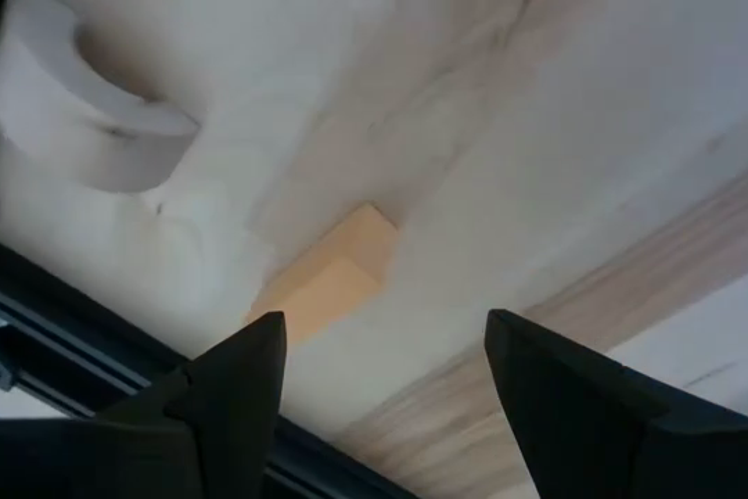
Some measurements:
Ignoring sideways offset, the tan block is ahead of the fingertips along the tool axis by 1 inch.
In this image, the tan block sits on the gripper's left.
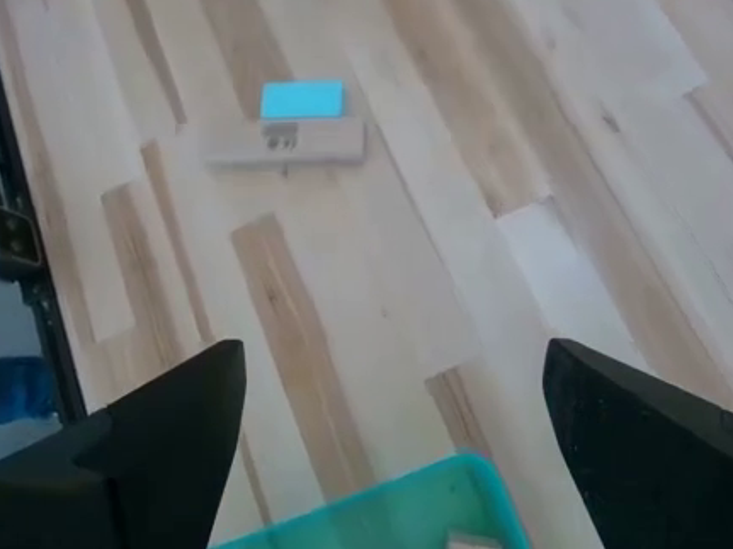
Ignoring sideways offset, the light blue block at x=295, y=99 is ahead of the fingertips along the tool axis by 13 inches.
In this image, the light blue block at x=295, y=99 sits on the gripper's left.
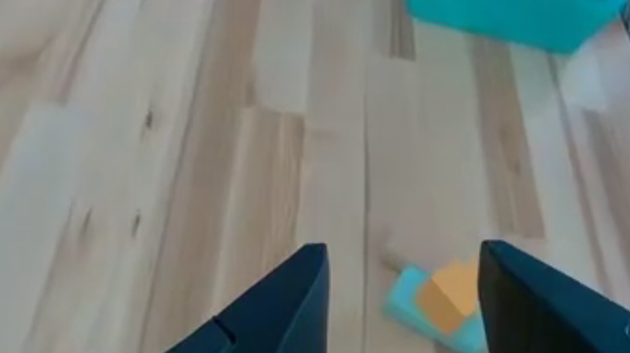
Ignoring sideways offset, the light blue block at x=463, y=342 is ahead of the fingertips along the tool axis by 8 inches.
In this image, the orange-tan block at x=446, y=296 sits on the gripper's right.
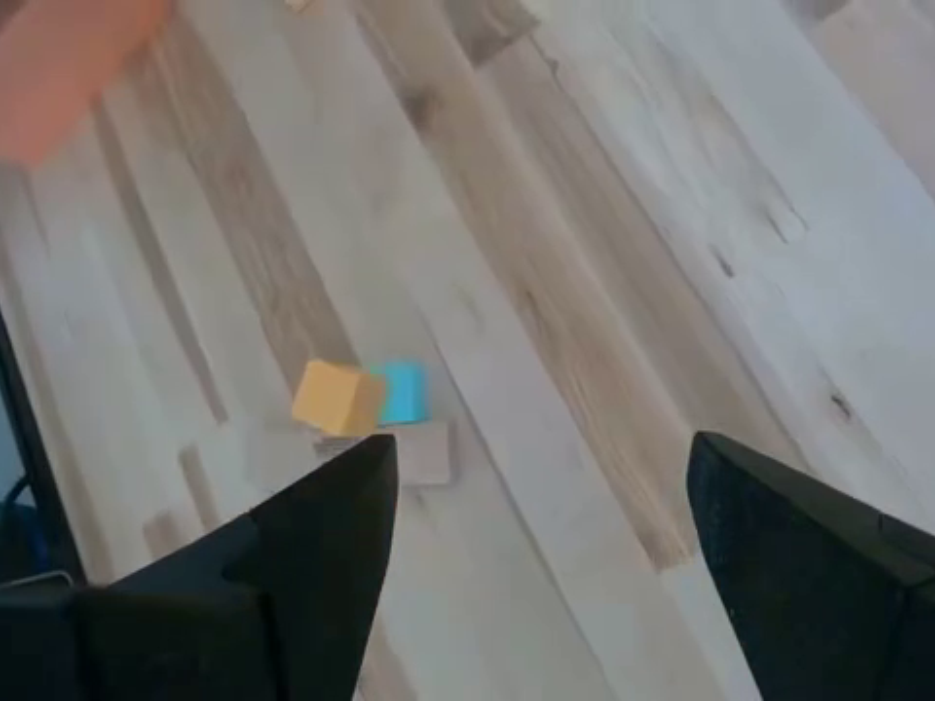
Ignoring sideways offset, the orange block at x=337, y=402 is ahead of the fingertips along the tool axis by 7 inches.
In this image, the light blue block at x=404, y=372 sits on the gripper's left.
